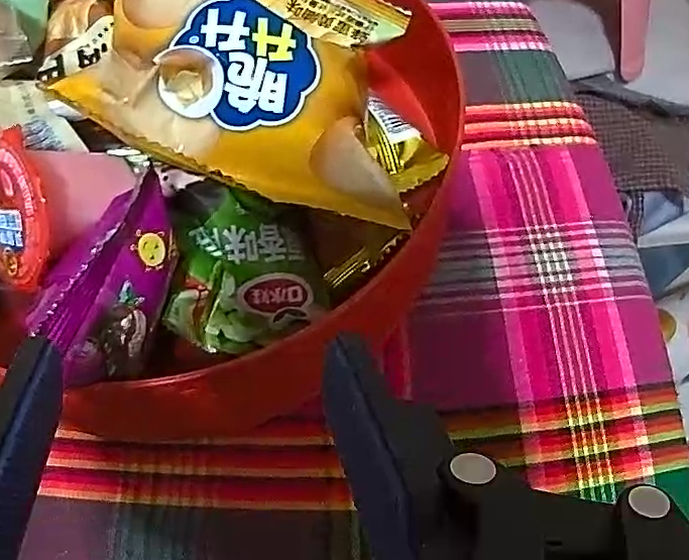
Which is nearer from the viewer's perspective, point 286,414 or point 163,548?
point 163,548

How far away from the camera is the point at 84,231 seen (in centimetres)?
15.5

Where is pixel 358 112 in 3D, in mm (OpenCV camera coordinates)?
(5, -44, 163)

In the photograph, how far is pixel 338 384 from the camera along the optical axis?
0.114 metres

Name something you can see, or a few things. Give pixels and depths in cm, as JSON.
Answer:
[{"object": "purple packet", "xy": [111, 290], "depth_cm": 14.2}, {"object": "green packet", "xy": [252, 285], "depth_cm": 17.5}, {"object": "yellow biscuit bag", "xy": [242, 78], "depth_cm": 14.8}, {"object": "basket", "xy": [434, 68], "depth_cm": 21.8}]

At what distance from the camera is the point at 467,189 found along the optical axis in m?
0.237

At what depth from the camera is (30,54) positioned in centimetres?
18.1

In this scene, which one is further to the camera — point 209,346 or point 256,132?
point 209,346

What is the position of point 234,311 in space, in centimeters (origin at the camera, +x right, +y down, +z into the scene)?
(-3.1, 0.9, 17.7)

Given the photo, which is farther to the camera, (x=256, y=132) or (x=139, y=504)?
(x=139, y=504)

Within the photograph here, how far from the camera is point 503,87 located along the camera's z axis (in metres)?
0.265

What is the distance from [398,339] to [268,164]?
0.079m

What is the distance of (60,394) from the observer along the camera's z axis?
0.352 feet

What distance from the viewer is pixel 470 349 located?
0.669ft

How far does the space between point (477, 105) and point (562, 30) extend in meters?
0.431

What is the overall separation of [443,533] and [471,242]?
15.6cm

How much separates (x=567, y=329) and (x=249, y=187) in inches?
4.76

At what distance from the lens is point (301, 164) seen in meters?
0.159
